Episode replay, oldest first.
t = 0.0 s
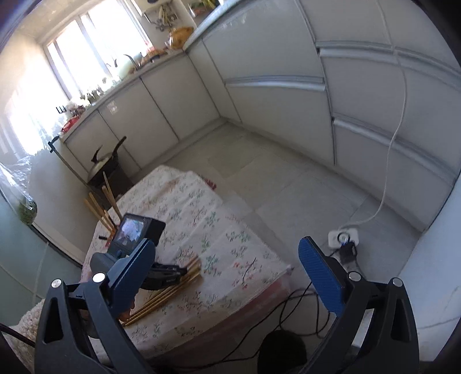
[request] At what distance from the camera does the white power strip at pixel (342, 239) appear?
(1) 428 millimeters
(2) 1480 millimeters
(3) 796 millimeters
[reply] (1) 428 millimeters
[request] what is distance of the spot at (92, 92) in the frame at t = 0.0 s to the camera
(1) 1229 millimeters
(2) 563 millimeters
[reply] (1) 1229 millimeters
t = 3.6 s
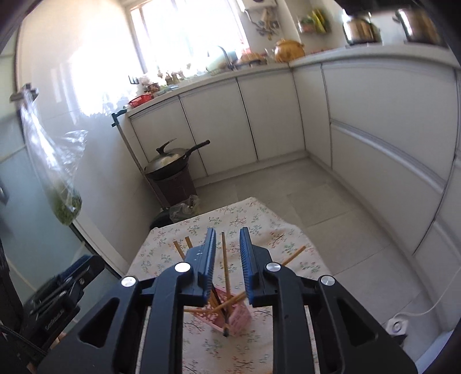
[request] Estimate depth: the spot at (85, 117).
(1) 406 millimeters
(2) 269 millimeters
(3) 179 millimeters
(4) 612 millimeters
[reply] (4) 612 millimeters
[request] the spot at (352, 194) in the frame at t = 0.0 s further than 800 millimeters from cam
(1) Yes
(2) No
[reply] (2) No
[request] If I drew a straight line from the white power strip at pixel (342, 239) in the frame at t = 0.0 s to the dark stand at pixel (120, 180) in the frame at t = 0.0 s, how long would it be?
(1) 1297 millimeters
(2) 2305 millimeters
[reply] (1) 1297 millimeters
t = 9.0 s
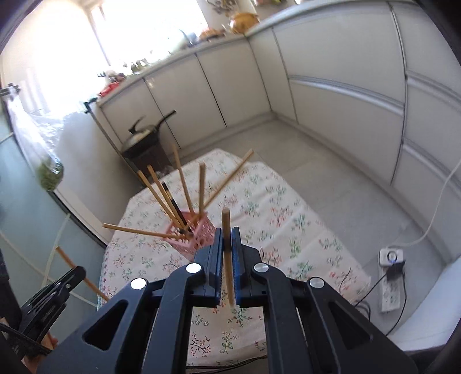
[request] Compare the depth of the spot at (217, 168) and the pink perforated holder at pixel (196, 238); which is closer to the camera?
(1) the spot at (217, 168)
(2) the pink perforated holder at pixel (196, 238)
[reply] (2) the pink perforated holder at pixel (196, 238)
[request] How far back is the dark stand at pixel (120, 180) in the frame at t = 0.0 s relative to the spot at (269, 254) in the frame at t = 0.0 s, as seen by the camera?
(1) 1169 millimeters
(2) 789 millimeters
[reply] (2) 789 millimeters
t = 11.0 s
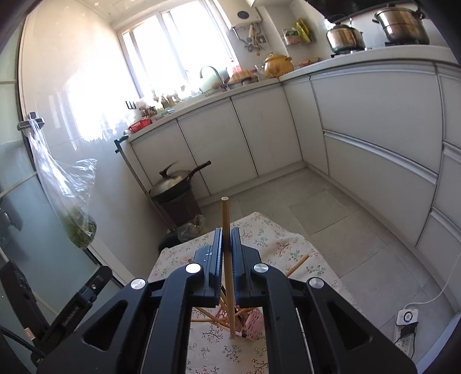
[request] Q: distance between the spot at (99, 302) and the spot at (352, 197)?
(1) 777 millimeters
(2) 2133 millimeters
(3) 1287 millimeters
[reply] (3) 1287 millimeters
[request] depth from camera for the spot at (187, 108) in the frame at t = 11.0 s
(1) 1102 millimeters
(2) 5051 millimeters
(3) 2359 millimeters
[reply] (1) 1102 millimeters
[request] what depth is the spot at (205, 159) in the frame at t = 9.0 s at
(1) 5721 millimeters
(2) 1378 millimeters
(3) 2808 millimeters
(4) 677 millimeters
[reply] (4) 677 millimeters
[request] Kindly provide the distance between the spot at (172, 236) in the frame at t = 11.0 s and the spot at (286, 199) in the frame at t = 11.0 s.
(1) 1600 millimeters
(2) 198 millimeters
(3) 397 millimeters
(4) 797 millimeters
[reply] (4) 797 millimeters
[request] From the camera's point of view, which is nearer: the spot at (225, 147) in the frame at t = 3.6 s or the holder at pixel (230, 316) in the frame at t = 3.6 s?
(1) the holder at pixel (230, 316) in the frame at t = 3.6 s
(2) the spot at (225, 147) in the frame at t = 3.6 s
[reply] (1) the holder at pixel (230, 316) in the frame at t = 3.6 s
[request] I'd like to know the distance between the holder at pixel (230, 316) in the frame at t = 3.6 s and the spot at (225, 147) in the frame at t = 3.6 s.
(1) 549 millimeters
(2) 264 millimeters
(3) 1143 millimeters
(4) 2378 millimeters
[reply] (3) 1143 millimeters
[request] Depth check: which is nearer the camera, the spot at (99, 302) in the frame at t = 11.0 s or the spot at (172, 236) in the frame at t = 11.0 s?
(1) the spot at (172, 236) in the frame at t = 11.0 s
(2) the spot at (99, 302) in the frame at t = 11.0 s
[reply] (2) the spot at (99, 302) in the frame at t = 11.0 s
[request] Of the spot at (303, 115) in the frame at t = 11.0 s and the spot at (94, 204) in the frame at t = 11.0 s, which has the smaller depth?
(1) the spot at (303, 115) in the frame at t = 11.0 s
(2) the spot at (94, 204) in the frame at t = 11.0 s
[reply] (2) the spot at (94, 204) in the frame at t = 11.0 s
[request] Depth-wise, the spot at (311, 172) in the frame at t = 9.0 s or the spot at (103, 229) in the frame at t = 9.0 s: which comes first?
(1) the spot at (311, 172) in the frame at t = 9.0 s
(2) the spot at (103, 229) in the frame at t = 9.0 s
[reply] (2) the spot at (103, 229) in the frame at t = 9.0 s
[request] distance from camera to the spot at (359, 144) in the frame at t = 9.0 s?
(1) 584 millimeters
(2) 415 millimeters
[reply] (1) 584 millimeters
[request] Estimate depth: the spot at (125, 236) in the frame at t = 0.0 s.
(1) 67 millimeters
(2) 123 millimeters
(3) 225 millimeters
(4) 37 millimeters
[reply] (3) 225 millimeters
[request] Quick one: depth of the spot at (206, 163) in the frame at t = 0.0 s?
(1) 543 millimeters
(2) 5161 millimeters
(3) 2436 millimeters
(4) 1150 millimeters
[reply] (4) 1150 millimeters
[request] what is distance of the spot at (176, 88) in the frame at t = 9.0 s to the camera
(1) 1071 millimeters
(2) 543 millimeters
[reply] (1) 1071 millimeters
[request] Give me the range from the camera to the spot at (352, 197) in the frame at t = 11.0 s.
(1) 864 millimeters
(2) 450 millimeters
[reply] (1) 864 millimeters
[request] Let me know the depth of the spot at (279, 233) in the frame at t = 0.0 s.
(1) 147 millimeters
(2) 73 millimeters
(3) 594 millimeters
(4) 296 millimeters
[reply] (3) 594 millimeters
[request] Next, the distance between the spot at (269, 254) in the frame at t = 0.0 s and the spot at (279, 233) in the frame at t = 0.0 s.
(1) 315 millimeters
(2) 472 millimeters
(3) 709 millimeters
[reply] (1) 315 millimeters
